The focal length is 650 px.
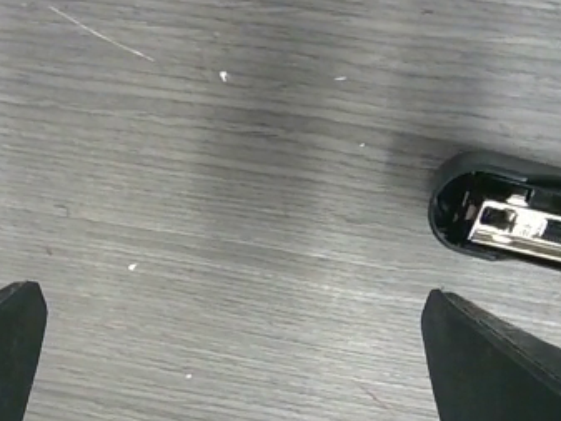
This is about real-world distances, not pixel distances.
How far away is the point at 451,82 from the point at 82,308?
146mm

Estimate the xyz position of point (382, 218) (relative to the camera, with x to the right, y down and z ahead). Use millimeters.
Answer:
(33, 3, 216)

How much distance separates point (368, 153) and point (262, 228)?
43mm

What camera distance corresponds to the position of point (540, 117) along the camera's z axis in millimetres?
205

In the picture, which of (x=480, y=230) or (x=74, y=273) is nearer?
(x=480, y=230)

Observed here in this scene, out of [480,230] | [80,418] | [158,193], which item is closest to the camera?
[480,230]

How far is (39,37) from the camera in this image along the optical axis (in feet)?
0.68

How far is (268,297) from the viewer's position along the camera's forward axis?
0.738 ft

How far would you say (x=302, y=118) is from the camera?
0.685 ft

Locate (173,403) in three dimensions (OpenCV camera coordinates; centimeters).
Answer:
(-3.9, 7.1, 23.7)

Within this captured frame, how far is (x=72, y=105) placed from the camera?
211 millimetres

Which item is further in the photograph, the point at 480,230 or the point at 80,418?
the point at 80,418

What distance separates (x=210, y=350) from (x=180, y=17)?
114 mm

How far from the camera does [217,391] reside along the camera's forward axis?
0.772 feet

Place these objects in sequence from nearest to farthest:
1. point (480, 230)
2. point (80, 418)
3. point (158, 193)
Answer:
point (480, 230), point (158, 193), point (80, 418)

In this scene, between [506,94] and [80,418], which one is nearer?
[506,94]

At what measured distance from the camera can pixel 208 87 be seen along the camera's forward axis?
20.8 centimetres

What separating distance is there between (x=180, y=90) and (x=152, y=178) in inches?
1.21

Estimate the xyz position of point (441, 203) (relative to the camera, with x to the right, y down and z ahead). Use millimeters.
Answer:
(49, -2, 202)

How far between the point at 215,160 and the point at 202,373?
7.8cm

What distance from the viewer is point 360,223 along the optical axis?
0.22m

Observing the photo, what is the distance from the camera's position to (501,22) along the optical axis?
0.20m
